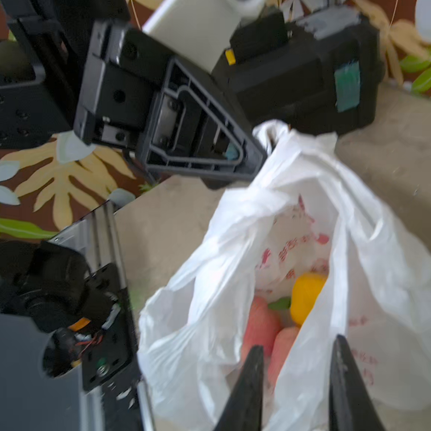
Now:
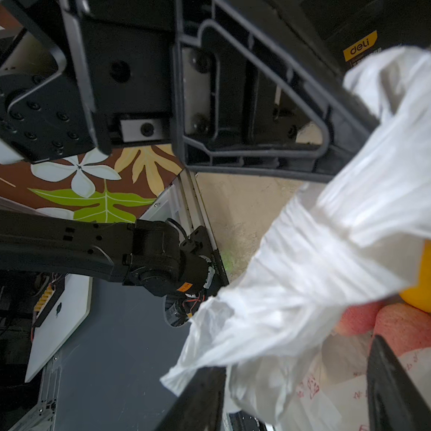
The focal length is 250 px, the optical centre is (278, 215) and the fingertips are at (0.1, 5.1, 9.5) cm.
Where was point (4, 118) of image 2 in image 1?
out of view
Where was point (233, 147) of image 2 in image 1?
[184, 156]
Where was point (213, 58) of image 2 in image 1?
[182, 105]
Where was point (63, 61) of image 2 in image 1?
[42, 74]
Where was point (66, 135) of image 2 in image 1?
[15, 129]
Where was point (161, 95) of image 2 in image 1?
[140, 117]
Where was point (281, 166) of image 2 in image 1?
[215, 169]
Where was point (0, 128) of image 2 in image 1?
out of view
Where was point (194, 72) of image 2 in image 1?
[168, 110]
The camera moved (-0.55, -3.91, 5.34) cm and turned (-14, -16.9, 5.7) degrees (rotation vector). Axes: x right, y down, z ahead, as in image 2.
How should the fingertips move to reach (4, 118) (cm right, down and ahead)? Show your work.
Match in image 1: out of view, so can't triangulate
Depth by eye ≈ 15.3 cm
Right of the camera ≈ -16.8 cm
Down from the camera ≈ -5.6 cm
From the fingertips = (right, down, depth) - fingertips = (-16.8, -5.6, 15.3) - (0.1, 5.1, 9.5) = (-16.9, -10.7, 5.8) cm
Between the fingers? no
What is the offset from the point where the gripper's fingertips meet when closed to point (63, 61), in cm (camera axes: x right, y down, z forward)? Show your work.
Match in image 1: (42, 74)
Lens distortion: small
With the camera's turn undone = (42, 74) rotated by (14, 16.9, -5.7) degrees = (117, 45)
Shift in x = 117 - 63 = 54 px
Pixels from centre = 117 - 278 = -161 px
Depth = (focal length × move right - pixels from centre × move ahead) / shift = (250 × (-0.55) - (-161) × 5.34) / 54 = (-137.5 - (-859.74)) / 54 = 722.24 / 54 = 13.4 cm
Right of the camera ≈ -11.6 cm
Down from the camera ≈ -7.8 cm
From the fingertips = (right, down, depth) - fingertips = (-11.6, -7.8, 13.4) - (0.1, 5.1, 9.5) = (-11.7, -12.9, 3.9) cm
Between the fingers? no
